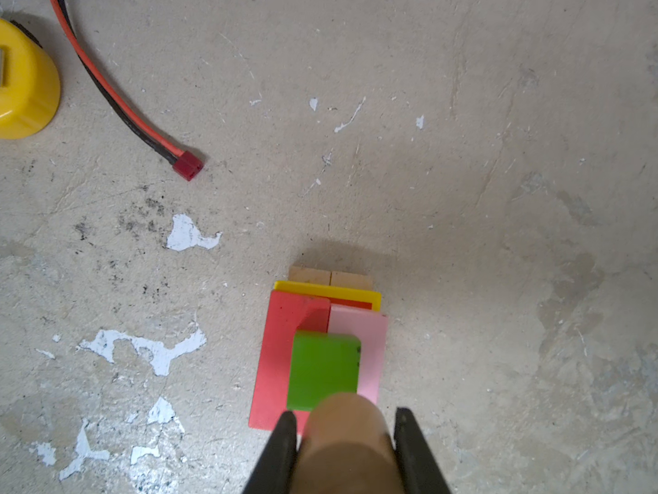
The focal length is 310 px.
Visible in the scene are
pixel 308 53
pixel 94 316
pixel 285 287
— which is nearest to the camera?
pixel 285 287

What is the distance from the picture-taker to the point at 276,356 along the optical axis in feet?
0.475

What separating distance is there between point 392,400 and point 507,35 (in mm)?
248

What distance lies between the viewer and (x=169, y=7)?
0.202 m

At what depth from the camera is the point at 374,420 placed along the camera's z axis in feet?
0.264

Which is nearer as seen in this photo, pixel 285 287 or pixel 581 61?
pixel 285 287

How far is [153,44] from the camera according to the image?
0.652 feet

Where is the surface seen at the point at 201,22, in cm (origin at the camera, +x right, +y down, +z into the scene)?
(-8.1, -13.3, 20.2)

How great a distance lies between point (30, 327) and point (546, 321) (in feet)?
1.040

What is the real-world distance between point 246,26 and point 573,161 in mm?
239

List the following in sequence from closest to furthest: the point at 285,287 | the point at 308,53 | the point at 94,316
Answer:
the point at 285,287, the point at 94,316, the point at 308,53

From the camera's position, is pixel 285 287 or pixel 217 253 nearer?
pixel 285 287

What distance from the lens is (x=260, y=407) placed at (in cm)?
14.3

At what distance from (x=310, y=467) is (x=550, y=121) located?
0.827 ft

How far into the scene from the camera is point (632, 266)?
21.0 cm

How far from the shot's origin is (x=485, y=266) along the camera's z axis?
20.2 centimetres

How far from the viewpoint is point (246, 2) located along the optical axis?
0.675 feet

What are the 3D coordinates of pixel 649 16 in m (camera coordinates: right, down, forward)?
(0.242, -0.163, 0.228)

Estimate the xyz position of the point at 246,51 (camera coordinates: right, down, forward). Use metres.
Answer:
(-0.053, -0.117, 0.203)

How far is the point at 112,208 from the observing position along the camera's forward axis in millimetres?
189

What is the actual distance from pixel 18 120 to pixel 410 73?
231mm

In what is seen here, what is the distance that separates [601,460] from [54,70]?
0.413 metres

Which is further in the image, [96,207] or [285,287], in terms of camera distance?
[96,207]
